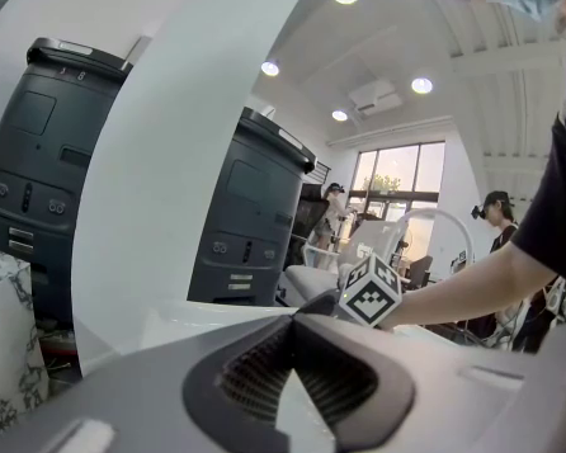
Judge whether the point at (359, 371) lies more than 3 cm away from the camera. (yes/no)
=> yes
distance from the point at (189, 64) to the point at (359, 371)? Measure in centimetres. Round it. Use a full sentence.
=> The point at (189, 64) and the point at (359, 371) are 44 cm apart.
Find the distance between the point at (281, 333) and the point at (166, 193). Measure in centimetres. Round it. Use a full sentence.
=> The vector from the point at (281, 333) to the point at (166, 193) has a length of 29 cm.
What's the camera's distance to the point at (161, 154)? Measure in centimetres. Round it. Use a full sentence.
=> The distance from the camera to the point at (161, 154) comes out to 27 cm.
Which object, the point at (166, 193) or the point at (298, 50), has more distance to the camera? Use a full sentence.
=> Of the two, the point at (166, 193) and the point at (298, 50), the farther is the point at (298, 50).
